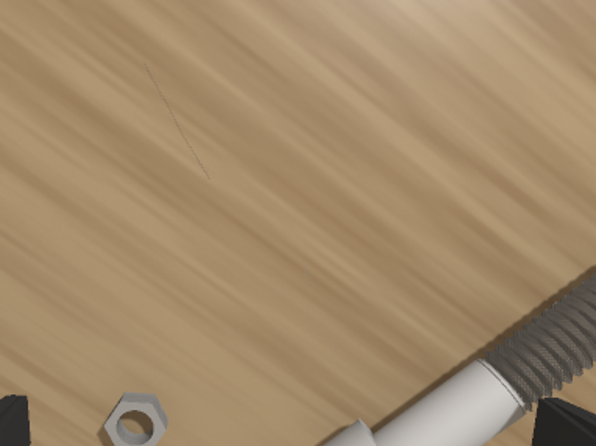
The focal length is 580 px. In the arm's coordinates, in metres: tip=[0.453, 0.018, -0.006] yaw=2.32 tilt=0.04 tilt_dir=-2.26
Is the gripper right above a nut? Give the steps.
Nut: at (128, 437)
Spot straight below the gripper: (272, 381)
Gap right in the image ≈ -0.034 m
Gap up in the image ≈ -0.013 m
Image right, in the arm's axes = (cos(yaw), sin(yaw)) = (cos(2.32), sin(2.32)) = (-0.681, 0.732)
Image up, in the arm's axes = (-sin(yaw), cos(yaw)) = (-0.732, -0.681)
Move = gap right * image right + gap up * image up = -0.034 * (-0.681, 0.732) + (-0.013) * (-0.732, -0.681) = (0.033, -0.016) m
Goal = tip + move = (0.453, 0.018) + (0.033, -0.016) = (0.486, 0.002) m
Length of the move = sqrt(0.033^2 + (-0.016)^2) = 0.037 m
Lined up (within 0.02 m)? 0.037 >= 0.02, so no
